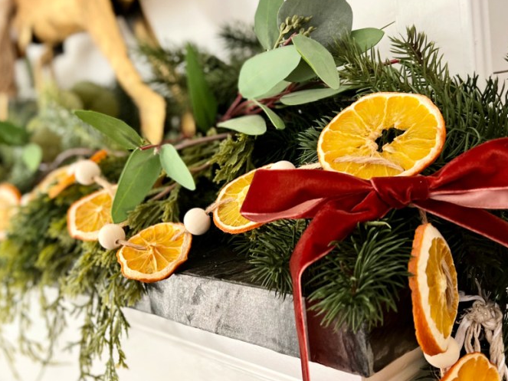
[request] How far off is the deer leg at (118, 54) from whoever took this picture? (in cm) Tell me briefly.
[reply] 70.5 centimeters or so.
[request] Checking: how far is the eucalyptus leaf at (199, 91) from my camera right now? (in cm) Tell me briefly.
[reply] About 59.6 centimeters.
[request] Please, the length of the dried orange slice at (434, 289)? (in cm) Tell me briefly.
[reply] About 7.0 centimeters.
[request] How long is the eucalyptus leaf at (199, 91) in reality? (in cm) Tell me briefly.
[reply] 7.0 centimeters, roughly.
